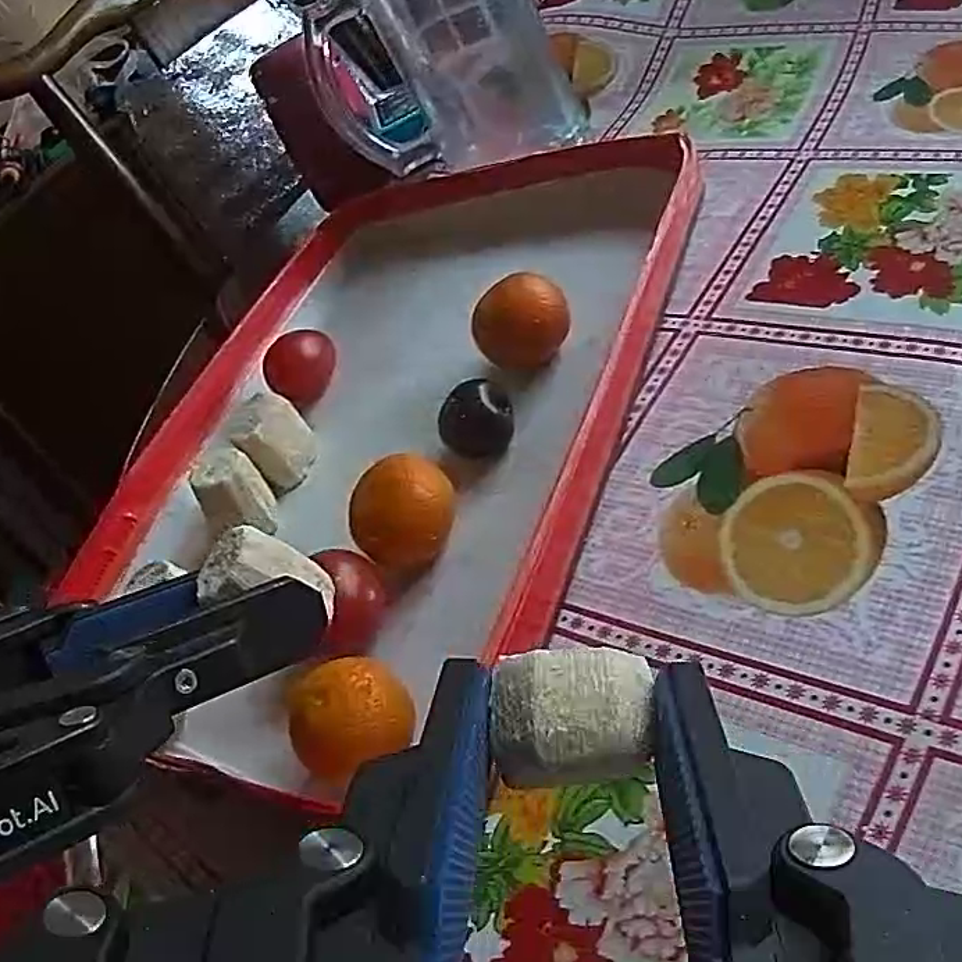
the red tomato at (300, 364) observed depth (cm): 35.5
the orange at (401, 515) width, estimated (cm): 3.3
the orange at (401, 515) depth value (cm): 25.2
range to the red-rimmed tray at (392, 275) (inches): 16.4
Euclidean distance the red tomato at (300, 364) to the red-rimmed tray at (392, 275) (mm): 84
